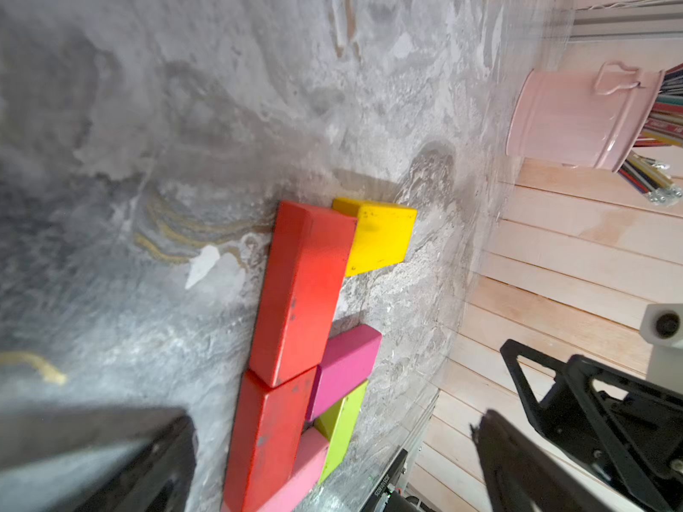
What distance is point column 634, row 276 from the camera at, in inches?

The depth is 20 inches.

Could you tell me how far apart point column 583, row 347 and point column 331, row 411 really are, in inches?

Around 24 inches.

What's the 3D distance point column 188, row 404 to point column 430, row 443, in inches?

I'd say 31 inches.

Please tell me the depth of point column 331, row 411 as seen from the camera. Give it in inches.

6 inches or so.

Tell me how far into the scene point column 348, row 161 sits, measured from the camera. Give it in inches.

About 5 inches from the camera.

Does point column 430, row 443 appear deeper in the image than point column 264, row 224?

Yes

